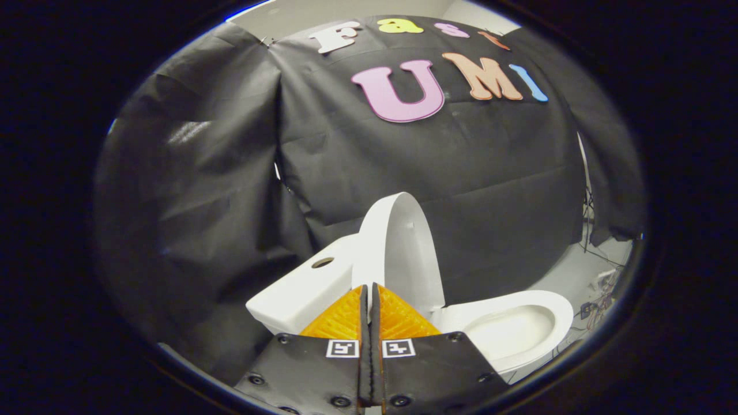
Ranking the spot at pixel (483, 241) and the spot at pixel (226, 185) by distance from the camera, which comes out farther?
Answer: spot at pixel (483, 241)
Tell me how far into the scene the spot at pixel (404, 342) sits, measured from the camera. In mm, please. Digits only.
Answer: 65
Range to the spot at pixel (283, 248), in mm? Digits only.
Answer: 419
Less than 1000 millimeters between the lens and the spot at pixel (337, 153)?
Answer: yes
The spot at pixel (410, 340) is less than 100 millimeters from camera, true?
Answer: yes
